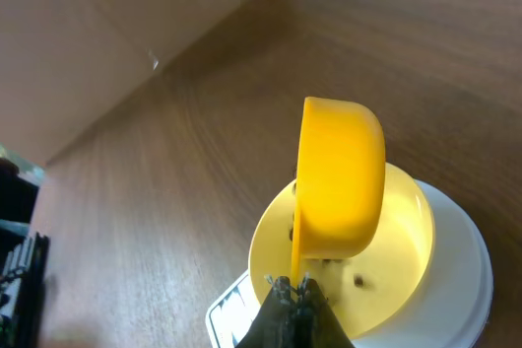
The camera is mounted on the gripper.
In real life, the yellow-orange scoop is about 2 in long.
